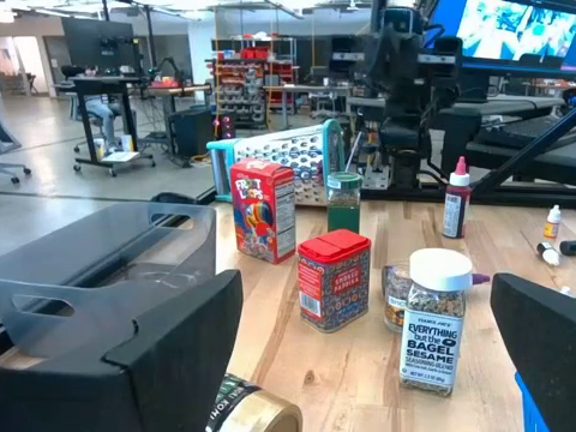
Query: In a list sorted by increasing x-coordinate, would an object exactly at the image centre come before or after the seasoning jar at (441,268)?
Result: Before
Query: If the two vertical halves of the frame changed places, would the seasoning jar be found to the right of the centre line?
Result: No
